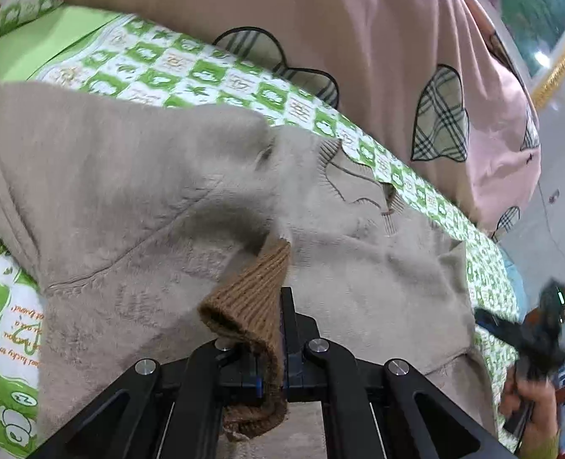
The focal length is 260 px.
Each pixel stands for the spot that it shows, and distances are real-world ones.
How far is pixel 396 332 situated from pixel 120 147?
0.259 metres

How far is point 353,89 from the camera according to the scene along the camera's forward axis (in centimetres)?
33.5

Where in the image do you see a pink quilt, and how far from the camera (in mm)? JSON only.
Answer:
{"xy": [319, 9], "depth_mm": 233}

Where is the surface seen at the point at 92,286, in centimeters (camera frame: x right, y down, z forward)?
(-9.5, 2.9, 10.3)

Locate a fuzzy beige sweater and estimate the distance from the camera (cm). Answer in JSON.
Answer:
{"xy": [130, 197], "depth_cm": 12.2}

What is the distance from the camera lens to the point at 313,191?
22.5 centimetres

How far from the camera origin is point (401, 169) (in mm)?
419

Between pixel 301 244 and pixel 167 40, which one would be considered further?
pixel 167 40

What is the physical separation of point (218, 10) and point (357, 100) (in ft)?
0.788

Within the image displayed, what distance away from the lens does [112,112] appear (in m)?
0.151

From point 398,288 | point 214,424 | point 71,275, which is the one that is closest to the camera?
point 214,424

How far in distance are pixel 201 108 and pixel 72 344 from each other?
0.172 metres

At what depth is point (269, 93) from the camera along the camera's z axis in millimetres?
286

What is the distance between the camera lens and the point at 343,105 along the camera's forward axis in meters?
0.357

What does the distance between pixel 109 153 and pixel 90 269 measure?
7.7cm

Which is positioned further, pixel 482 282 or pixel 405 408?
pixel 482 282

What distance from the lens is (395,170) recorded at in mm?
402

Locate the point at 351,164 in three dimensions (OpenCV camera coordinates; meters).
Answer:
(0.088, -0.082, 0.315)

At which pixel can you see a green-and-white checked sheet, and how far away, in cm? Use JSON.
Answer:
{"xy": [176, 67], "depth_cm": 22.6}

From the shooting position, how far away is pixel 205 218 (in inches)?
5.35
